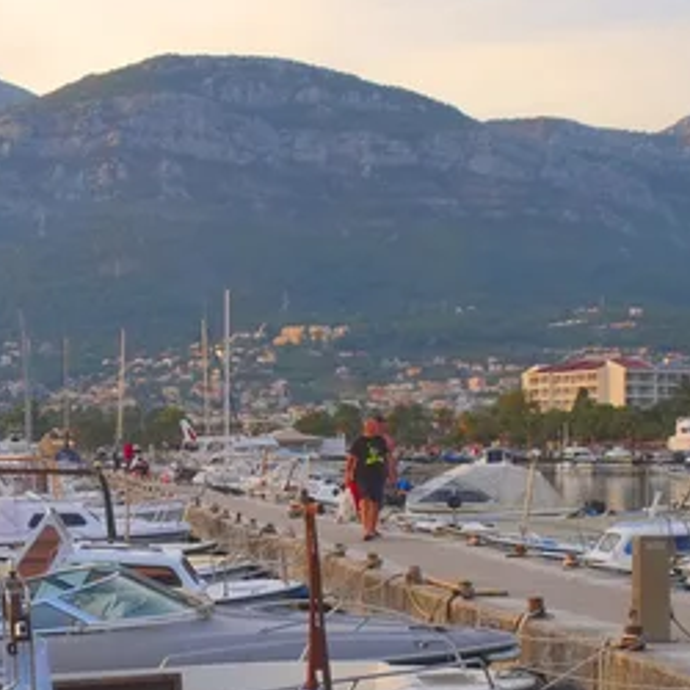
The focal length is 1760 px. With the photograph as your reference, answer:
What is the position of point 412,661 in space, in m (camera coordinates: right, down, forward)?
(0.55, 2.57, 14.28)

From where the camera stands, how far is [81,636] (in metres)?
14.8

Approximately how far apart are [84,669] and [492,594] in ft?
21.3

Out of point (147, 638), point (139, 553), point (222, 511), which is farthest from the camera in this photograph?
point (222, 511)

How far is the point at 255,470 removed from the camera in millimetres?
65091

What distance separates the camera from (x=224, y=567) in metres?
25.3

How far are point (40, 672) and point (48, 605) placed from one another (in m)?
3.52

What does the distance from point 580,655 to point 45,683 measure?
5.34 metres

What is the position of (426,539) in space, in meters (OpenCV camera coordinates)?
(1.42, 3.42, 30.95)

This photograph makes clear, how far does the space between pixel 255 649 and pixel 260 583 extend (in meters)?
7.32

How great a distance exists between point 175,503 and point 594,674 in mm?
26451

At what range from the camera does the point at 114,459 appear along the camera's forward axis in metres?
68.5

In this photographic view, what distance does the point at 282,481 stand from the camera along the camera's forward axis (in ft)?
171

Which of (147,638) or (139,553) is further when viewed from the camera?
(139,553)

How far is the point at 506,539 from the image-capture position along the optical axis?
31.7 m

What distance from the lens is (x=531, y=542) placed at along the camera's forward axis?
31.5 m

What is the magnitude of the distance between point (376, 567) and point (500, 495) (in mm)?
29439

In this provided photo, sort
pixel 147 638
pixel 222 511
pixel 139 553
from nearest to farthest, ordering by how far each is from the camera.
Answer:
1. pixel 147 638
2. pixel 139 553
3. pixel 222 511

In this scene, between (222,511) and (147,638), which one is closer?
(147,638)

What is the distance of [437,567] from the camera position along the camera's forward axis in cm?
2444

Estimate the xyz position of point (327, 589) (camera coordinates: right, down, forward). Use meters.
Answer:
(-0.25, 3.42, 24.56)

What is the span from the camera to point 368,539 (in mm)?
27976
